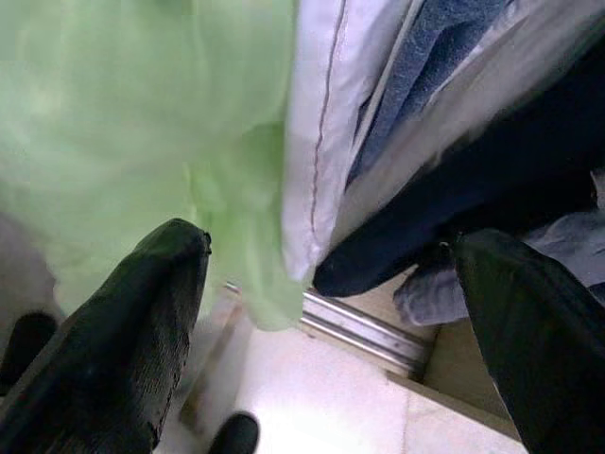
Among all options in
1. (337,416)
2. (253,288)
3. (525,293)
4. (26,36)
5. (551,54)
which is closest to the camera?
(525,293)

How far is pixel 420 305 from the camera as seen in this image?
0.345 metres

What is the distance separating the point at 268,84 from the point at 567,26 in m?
0.114

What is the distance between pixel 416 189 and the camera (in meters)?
0.248

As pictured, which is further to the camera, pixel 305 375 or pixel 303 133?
pixel 305 375

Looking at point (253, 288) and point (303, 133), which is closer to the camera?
point (303, 133)

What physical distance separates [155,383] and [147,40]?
98mm

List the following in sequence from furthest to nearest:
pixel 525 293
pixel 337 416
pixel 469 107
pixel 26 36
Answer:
1. pixel 337 416
2. pixel 469 107
3. pixel 26 36
4. pixel 525 293

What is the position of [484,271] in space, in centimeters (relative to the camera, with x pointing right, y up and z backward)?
(4.1, -1.1, -8.6)

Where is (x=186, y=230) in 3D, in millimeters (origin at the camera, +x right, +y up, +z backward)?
(-28, -2, -92)

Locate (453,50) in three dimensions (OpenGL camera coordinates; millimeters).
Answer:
(61, 70, -155)

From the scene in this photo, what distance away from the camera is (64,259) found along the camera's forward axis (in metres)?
0.266

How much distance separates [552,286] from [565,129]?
127 millimetres

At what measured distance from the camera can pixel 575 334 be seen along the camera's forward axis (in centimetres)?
6.0

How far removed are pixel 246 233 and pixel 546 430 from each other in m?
0.206

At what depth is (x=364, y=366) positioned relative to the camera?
656 millimetres

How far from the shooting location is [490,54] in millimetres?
161

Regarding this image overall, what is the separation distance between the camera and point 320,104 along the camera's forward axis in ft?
0.515

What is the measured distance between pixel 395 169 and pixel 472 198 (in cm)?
5.0

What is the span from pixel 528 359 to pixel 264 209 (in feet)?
0.583

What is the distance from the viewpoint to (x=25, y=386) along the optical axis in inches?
2.06

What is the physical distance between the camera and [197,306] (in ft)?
0.312
